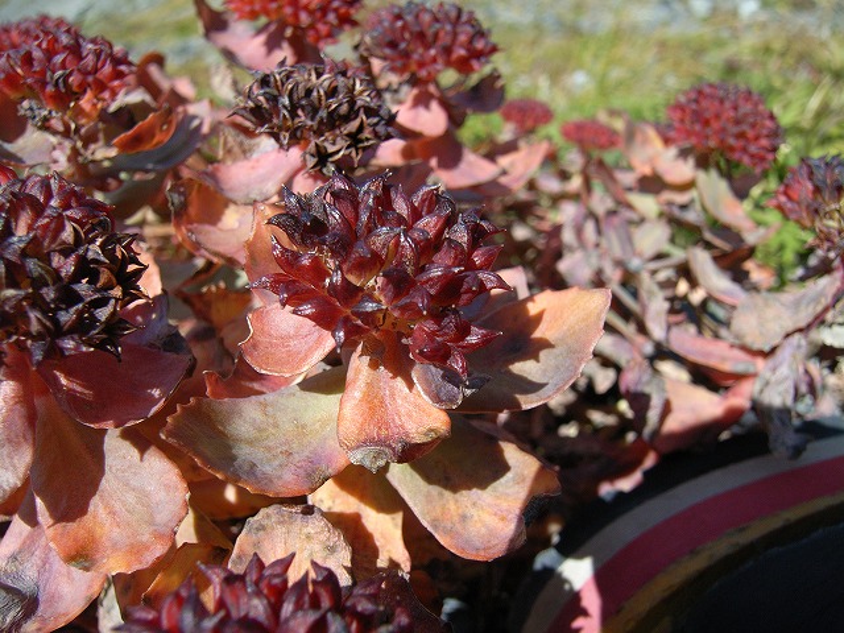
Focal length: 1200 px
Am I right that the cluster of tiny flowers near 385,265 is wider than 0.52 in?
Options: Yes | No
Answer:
Yes
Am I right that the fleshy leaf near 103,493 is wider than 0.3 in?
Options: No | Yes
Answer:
Yes
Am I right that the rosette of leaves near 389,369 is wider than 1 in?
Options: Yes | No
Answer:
Yes
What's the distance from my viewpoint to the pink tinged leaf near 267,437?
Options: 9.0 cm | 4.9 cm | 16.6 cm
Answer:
16.6 cm
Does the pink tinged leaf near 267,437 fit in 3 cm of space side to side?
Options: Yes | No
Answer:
Yes
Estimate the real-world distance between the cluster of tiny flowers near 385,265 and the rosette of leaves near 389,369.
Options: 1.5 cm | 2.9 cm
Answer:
1.5 cm
